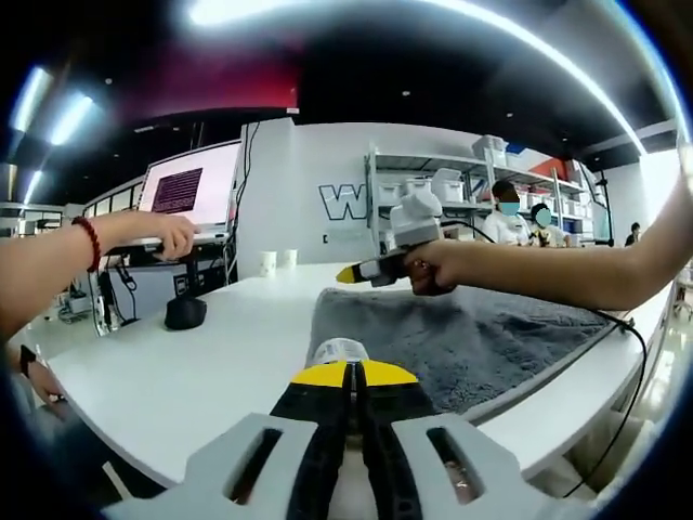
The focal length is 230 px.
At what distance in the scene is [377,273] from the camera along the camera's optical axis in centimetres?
32.2

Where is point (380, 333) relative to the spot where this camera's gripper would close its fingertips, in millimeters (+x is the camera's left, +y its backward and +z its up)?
(-32, -104, -25)

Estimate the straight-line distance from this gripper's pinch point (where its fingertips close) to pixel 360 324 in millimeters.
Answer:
136

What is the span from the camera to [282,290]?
503mm

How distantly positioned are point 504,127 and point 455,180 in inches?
65.74

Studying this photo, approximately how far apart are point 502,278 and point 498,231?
1696 millimetres

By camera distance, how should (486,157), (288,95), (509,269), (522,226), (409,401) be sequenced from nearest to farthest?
(409,401) < (509,269) < (288,95) < (522,226) < (486,157)

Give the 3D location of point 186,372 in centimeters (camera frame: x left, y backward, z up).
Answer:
(13.8, -14.0, -9.4)

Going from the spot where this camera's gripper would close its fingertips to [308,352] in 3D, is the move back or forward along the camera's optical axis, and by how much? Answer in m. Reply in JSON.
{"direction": "forward", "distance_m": 0.075}

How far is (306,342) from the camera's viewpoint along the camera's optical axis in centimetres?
22.3

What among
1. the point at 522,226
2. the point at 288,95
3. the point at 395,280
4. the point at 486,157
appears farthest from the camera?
the point at 486,157

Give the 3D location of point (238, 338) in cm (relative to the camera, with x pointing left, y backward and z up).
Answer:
(12.6, -22.5, -8.7)

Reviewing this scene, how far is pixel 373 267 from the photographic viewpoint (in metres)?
0.324

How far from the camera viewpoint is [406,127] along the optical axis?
112.37 inches

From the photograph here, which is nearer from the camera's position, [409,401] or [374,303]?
[409,401]

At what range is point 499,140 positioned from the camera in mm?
2357

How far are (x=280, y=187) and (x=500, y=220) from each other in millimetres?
2353

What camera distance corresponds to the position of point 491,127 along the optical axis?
2.636 m

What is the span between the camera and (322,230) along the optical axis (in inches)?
110.83

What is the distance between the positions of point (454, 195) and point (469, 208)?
1.277 ft

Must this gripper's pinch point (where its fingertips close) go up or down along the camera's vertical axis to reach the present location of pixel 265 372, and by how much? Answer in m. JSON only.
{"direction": "down", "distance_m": 0.039}

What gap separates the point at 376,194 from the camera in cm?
226.5

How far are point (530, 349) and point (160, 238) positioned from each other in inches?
16.62

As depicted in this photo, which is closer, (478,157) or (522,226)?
(522,226)

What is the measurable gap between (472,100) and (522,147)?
174.1cm

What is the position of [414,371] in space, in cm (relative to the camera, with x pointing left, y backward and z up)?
(-4.5, -14.7, -7.9)

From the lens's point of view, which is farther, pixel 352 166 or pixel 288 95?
pixel 352 166
